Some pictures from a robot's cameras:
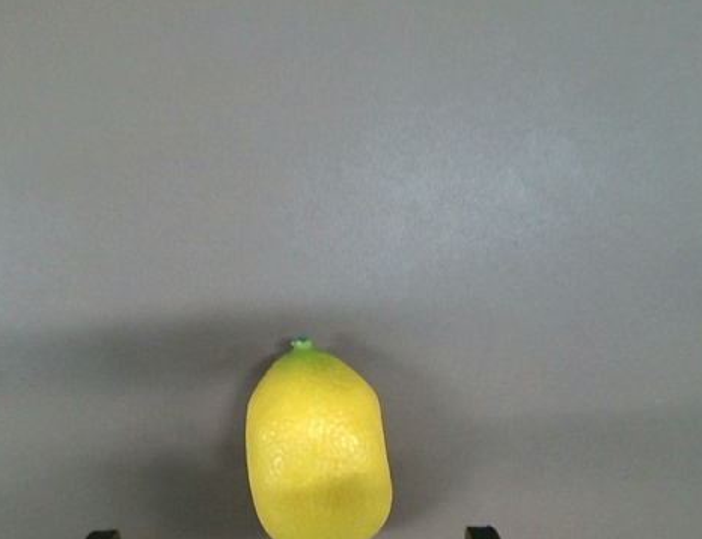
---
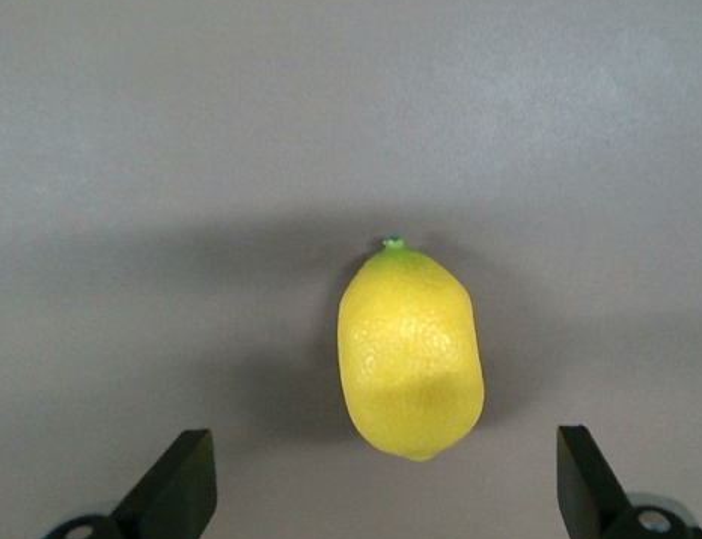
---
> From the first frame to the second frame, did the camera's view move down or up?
down
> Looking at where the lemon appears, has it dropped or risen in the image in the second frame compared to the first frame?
risen
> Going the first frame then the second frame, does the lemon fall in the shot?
no
